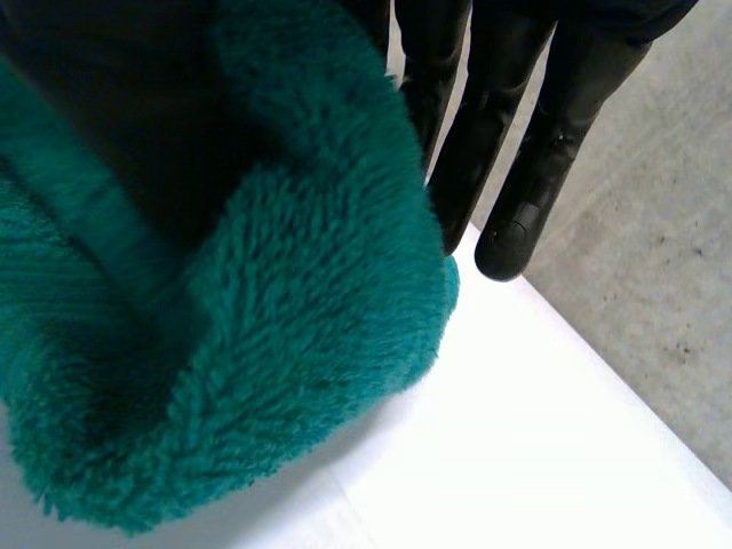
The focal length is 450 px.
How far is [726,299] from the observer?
51.1 cm

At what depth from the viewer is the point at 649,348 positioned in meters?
0.551

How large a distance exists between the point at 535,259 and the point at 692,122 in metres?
0.243

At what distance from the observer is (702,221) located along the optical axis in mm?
527

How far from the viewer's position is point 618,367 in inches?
22.39

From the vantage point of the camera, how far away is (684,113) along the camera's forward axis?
1.777ft

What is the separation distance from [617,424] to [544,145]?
1.145ft

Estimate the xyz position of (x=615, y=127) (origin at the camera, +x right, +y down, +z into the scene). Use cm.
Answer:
(33.1, -18.7, 58.4)

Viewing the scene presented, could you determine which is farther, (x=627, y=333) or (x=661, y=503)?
(x=627, y=333)

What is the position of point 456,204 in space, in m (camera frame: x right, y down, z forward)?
(0.027, -0.019, 0.128)

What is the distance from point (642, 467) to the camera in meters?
0.337

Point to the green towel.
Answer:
[253, 344]

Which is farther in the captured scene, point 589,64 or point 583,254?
point 583,254

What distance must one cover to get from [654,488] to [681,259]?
32.9 cm

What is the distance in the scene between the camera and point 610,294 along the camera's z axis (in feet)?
1.896

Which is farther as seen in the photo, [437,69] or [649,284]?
[649,284]

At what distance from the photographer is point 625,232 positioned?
1.876ft

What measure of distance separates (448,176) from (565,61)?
0.040 meters
